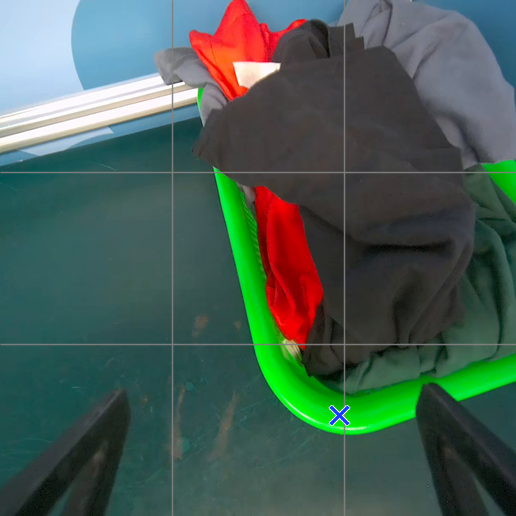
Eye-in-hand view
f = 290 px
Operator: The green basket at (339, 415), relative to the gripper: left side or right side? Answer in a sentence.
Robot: The lateral correction needed for the green basket at (339, 415) is to the right.
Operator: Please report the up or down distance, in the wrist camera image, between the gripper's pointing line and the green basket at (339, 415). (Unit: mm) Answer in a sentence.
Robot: The gripper's vertical error to the green basket at (339, 415), expressed in its own frame, is 96 mm down.
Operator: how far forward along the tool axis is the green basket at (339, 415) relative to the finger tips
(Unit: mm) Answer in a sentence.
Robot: The along-axis distance from the fingertips to the green basket at (339, 415) works out to 62 mm.
